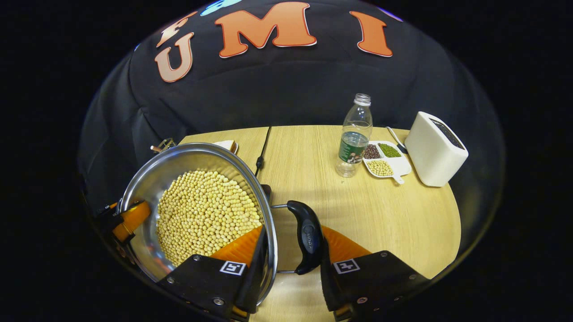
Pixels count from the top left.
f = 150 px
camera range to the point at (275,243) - 10 cm
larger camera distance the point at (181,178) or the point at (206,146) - the point at (181,178)
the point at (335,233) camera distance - 11 cm
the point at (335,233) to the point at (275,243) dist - 5 cm
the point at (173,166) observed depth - 18 cm
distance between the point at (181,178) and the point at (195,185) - 4 cm
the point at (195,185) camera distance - 20 cm
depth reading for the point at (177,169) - 19 cm
